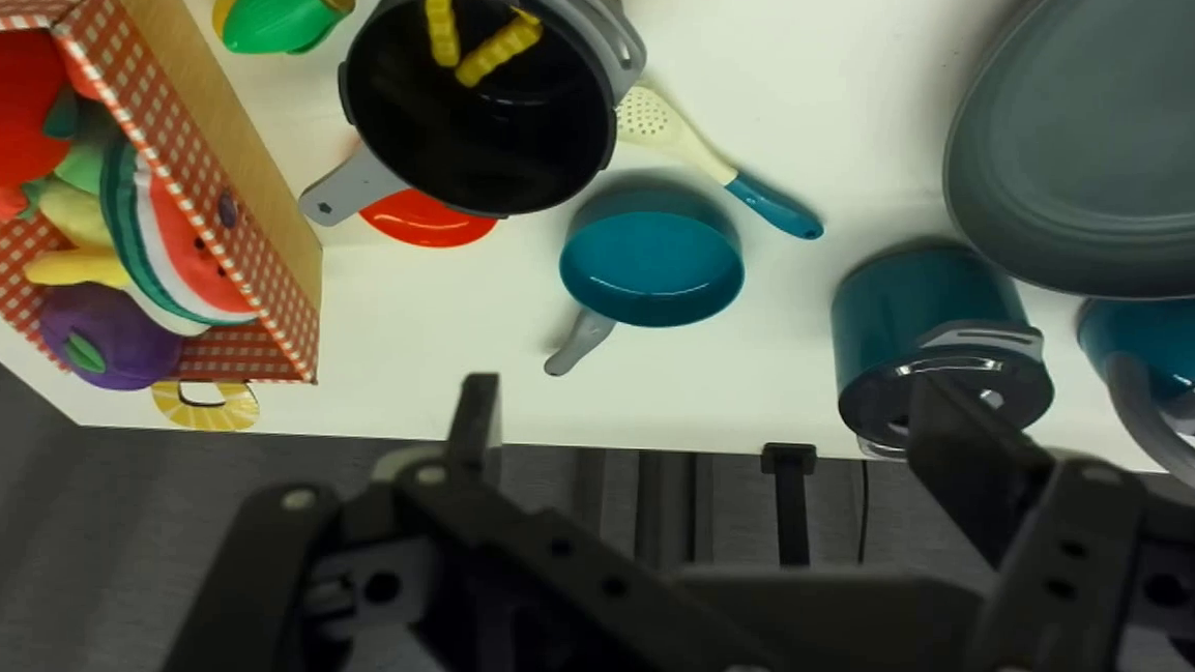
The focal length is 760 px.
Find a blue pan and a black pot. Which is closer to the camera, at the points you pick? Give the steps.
Blue pan: pixel (650, 254), depth ≈ 50.4 cm
Black pot: pixel (498, 145), depth ≈ 38.8 cm
Compare the depths: 38.8 < 50.4
Closer to the camera: black pot
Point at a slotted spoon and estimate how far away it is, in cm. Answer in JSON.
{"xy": [650, 124], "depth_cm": 41.1}
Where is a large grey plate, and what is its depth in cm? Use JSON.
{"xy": [1078, 176], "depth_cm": 40.9}
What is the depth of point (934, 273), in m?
0.456
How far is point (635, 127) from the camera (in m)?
0.413
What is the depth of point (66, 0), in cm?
30.9
